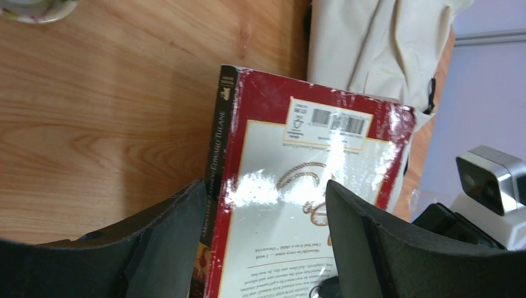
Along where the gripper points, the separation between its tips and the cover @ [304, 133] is 3.0 centimetres.
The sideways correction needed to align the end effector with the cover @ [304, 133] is 2.3 centimetres to the right.
